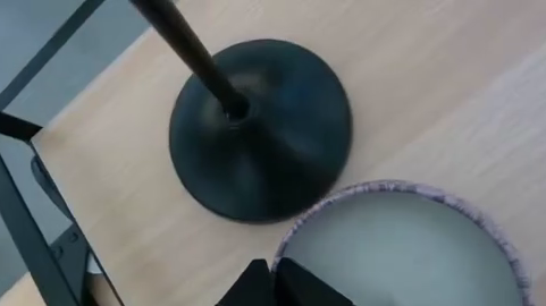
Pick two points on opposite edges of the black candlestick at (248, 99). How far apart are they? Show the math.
True size ≈ 5.9 cm
Endpoints: (171, 119), (336, 77)
Size in the image = √((336 − 171)² + (119 − 77)²) = 170 px
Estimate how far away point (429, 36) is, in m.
0.113
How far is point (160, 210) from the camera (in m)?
0.135
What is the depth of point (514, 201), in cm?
10.3
